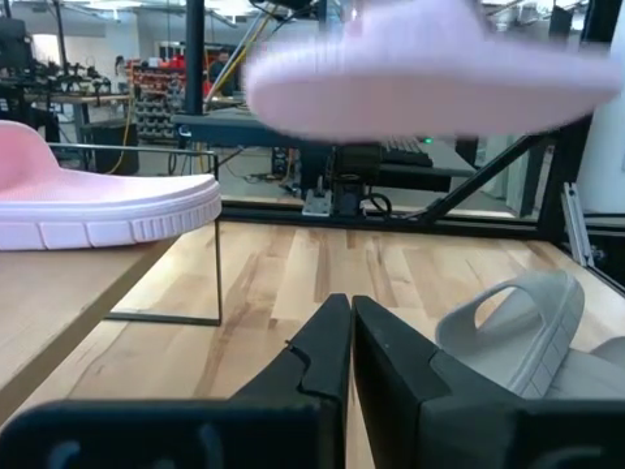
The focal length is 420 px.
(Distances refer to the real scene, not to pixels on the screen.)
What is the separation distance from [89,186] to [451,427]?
0.275m

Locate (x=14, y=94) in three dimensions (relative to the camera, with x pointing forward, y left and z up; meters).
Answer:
(3.731, 2.653, 1.247)

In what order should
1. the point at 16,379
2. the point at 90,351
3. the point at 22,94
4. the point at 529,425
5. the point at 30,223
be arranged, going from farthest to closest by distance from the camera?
the point at 22,94 → the point at 90,351 → the point at 30,223 → the point at 16,379 → the point at 529,425

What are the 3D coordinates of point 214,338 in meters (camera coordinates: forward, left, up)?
(0.416, 0.097, -0.102)

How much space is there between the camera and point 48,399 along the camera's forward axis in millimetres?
328

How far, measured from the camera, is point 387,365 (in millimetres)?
71

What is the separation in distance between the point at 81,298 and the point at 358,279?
1.295ft

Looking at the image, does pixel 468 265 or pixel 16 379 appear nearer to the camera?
pixel 16 379

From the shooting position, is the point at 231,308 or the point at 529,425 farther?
the point at 231,308

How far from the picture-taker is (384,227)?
2.400 ft

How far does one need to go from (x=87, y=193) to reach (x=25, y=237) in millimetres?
42

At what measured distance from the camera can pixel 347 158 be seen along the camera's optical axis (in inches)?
29.13

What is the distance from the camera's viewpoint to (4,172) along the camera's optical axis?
0.272 meters

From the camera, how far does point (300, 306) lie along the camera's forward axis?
477mm

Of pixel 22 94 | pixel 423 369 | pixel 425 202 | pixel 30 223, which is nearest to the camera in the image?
pixel 423 369

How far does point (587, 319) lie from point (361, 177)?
41.7cm

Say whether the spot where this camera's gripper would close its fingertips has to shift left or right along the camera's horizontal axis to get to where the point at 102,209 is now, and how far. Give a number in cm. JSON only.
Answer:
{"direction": "left", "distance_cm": 12.3}

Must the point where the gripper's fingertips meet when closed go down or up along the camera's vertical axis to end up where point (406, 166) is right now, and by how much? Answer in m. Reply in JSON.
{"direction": "up", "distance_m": 0.177}

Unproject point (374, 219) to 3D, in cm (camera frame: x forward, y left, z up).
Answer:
(72.8, -10.6, 2.6)

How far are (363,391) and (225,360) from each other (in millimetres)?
323

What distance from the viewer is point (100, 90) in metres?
3.863

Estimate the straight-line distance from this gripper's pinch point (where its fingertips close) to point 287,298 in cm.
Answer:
38.8

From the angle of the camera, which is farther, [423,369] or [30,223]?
[30,223]

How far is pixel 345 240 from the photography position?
26.39 inches

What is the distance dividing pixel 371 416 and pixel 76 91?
14.868 feet

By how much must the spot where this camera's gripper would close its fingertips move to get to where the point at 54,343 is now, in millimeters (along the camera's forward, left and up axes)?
(52, 110, -22)

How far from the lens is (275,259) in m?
0.592
